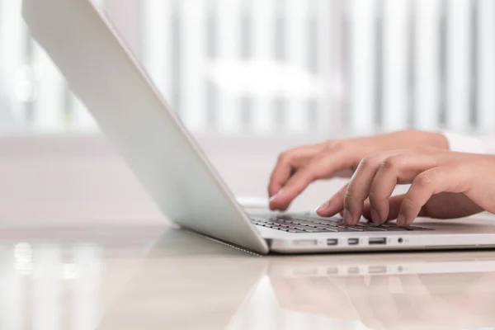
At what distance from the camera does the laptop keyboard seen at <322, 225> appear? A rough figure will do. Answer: Depth: 71 cm.
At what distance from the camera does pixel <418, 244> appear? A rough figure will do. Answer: Depth: 65 cm.
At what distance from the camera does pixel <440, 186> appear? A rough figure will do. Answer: Depth: 69 cm.
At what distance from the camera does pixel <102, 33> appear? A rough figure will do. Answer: Depth: 62 cm.
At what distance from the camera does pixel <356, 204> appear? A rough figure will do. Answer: Depth: 71 cm.
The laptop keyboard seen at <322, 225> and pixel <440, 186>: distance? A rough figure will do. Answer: Close to 8 cm.
